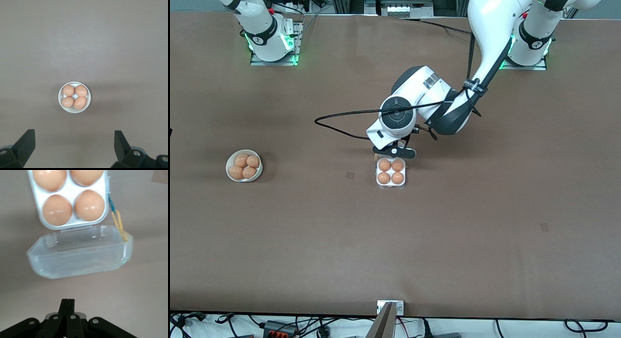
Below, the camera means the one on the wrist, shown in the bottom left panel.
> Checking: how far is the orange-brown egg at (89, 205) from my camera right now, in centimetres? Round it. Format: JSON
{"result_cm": 17}
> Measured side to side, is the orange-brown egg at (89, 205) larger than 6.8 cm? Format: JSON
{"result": false}
